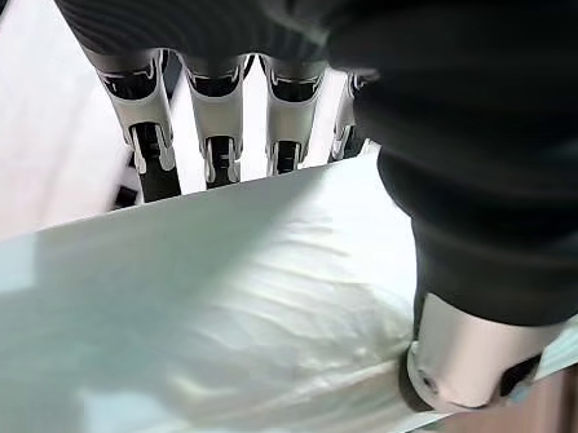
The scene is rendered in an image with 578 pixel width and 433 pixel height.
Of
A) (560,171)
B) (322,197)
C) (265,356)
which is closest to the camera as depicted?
(560,171)

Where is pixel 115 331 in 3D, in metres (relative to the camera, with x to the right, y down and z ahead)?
(-0.047, 0.031, 0.102)

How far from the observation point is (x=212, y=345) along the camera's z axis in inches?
3.98

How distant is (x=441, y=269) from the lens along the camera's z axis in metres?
0.069

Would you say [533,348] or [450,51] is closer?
[450,51]

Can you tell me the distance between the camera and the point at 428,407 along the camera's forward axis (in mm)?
99

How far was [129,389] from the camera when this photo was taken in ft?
0.309

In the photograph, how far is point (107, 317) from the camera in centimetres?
10.4

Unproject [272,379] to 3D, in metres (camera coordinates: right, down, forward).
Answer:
(-0.004, 0.041, 0.098)

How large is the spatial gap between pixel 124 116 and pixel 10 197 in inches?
2.19

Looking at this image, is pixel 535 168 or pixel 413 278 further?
pixel 413 278

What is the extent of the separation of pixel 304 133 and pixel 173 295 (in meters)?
0.071

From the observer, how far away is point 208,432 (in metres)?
0.092

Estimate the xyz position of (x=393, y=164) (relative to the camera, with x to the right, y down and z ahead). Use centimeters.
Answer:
(1.6, -0.8, 6.6)

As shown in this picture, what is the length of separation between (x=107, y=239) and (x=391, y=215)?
8.4 centimetres

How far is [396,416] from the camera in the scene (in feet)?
0.327

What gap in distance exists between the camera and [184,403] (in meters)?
0.093

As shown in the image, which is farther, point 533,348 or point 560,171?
point 533,348

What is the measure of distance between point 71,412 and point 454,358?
0.088 meters

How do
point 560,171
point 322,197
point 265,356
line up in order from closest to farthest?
point 560,171, point 265,356, point 322,197

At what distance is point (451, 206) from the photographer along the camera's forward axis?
5.8cm

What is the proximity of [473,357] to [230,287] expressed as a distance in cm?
6.1
